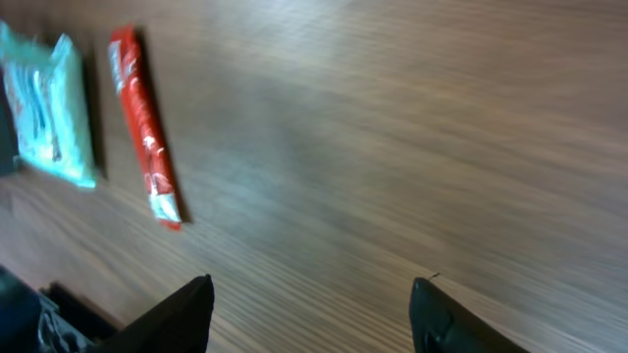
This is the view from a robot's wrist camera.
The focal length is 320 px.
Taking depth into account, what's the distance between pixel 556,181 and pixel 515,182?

15 mm

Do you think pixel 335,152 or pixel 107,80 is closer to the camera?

pixel 335,152

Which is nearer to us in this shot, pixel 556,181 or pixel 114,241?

pixel 556,181

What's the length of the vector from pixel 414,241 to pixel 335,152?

67 mm

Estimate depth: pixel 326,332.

230 mm

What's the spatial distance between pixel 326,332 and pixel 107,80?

258 mm

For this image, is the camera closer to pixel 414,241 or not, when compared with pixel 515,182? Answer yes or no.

no

